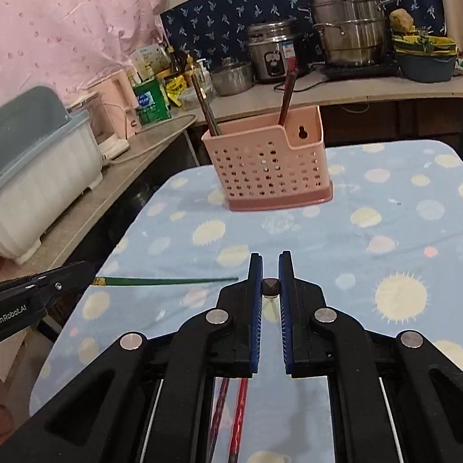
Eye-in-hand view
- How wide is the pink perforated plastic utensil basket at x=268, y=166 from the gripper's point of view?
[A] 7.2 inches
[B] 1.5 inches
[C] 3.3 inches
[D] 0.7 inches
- [A] 7.2 inches
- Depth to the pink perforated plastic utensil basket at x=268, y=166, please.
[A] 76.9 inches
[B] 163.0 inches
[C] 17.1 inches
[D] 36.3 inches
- [C] 17.1 inches
